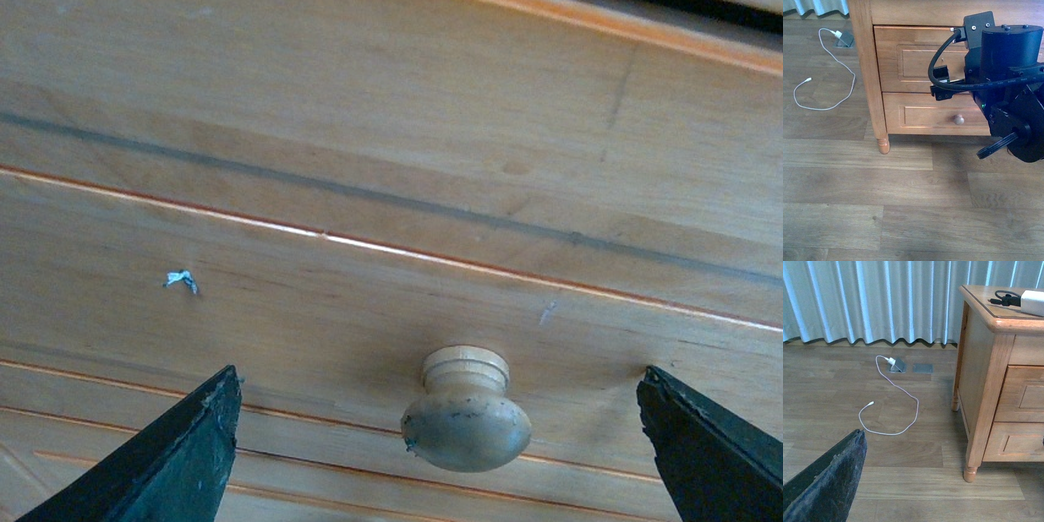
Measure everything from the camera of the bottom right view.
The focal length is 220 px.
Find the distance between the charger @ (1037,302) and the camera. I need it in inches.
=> 13.9 inches
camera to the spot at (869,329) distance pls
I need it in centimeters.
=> 156.9 centimeters
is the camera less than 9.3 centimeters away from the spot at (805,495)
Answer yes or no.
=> yes
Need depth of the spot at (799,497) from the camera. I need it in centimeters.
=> 6.3 centimeters
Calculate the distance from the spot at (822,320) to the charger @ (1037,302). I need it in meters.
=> 1.451 meters
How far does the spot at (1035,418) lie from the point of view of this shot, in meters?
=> 0.493 meters
